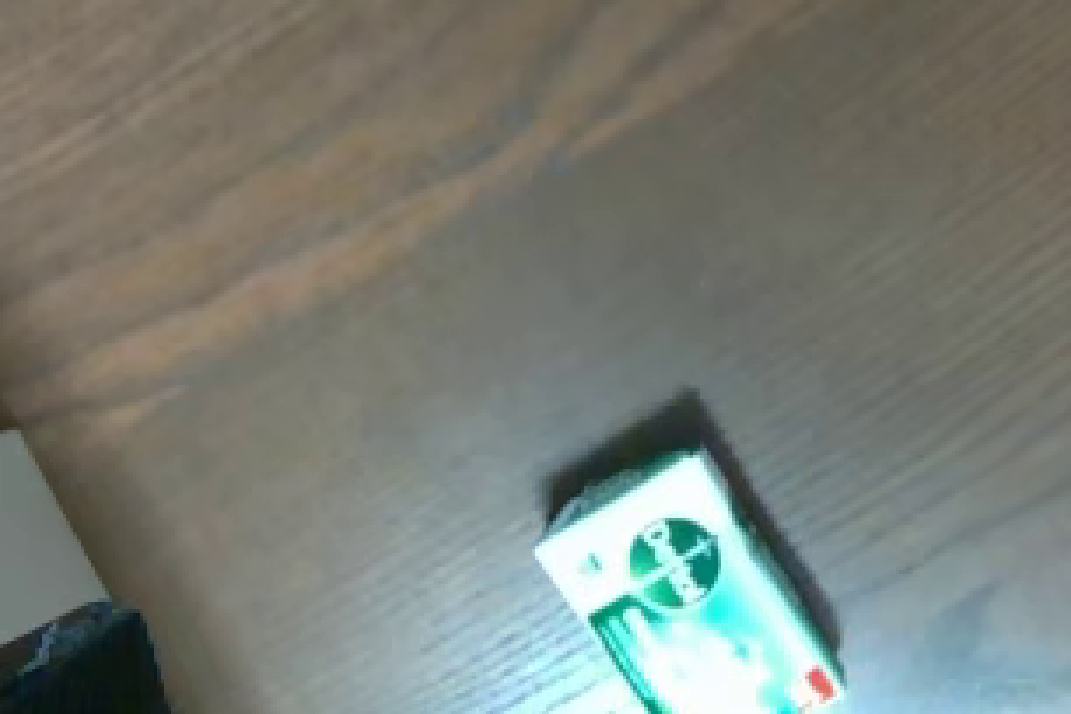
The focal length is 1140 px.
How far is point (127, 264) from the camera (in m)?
0.35
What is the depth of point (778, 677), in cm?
33.1
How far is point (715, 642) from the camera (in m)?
0.33
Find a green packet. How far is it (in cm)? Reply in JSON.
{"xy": [656, 561], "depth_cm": 32.7}
